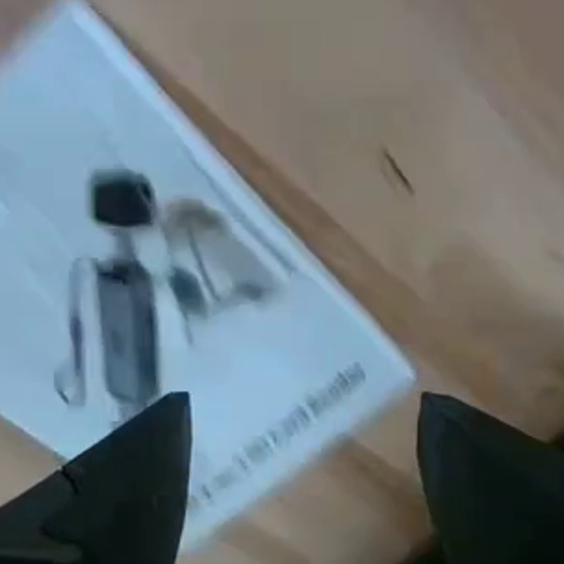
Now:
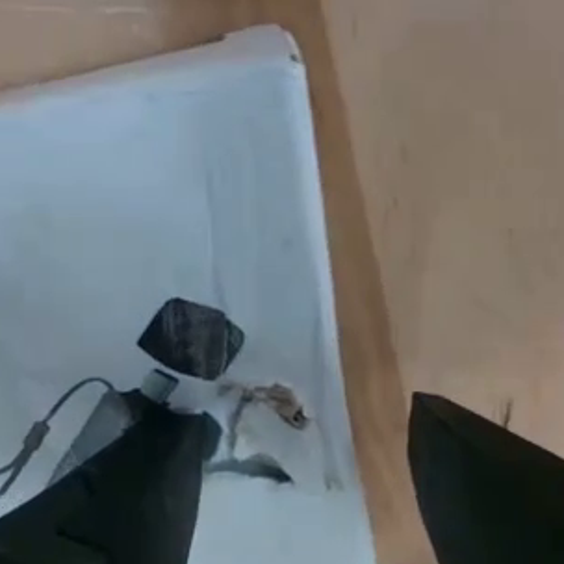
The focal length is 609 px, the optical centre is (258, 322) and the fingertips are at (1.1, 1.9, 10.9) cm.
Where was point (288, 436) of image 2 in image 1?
[234, 247]
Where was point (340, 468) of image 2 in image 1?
[285, 248]
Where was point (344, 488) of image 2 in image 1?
[301, 268]
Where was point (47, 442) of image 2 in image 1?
[85, 332]
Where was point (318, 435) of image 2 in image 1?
[244, 229]
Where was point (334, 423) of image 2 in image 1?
[250, 211]
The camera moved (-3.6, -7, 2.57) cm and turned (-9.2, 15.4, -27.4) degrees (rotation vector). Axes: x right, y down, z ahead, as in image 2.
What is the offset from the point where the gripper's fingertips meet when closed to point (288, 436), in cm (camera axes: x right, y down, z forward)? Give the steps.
In image 1: (234, 247)
Lens distortion: small
With the camera's turn undone = (234, 247) rotated by (9.2, -15.4, 27.4) degrees = (132, 100)
Disparity in y = 100 − 436 = -336 px
Pixels from centre = 100 − 322 = -222 px
Depth = (focal length × move down − pixels from centre × move ahead) ÷ disparity = (609 × (-7) − (-222) × 2.57) ÷ (-336) = (-4263 − (-570.54)) ÷ (-336) = -3692.46 ÷ (-336) = 11.0 cm
Right of the camera = (x − centre x) × depth ÷ focal length = (288 − 258) × 11.0 ÷ 609 = 0.5 cm
Down from the camera = (y − centre y) × depth ÷ focal length = (436 − 322) × 11.0 ÷ 609 = 2.1 cm
From the fingertips = (right, down, depth) − fingertips = (0.5, 2.1, 11.0) − (1.1, 1.9, 10.9) = (-0.6, 0.2, 0.1) cm
Between the fingers? yes
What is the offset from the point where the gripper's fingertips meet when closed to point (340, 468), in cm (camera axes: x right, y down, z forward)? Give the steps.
In image 1: (285, 248)
Lens distortion: small
With the camera's turn undone = (285, 248) rotated by (9.2, -15.4, 27.4) degrees = (180, 129)
Disparity in y = 129 − 468 = -339 px
Pixels from centre = 129 − 322 = -193 px
Depth = (focal length × move down − pixels from centre × move ahead) ÷ disparity = (609 × (-7) − (-193) × 2.57) ÷ (-339) = (-4263 − (-496.01)) ÷ (-339) = -3766.99 ÷ (-339) = 11.1 cm
Right of the camera = (x − centre x) × depth ÷ focal length = (340 − 258) × 11.1 ÷ 609 = 1.5 cm
Down from the camera = (y − centre y) × depth ÷ focal length = (468 − 322) × 11.1 ÷ 609 = 2.7 cm
From the fingertips = (right, down, depth) − fingertips = (1.5, 2.7, 11.1) − (1.1, 1.9, 10.9) = (0.4, 0.8, 0.2) cm
Between the fingers? yes
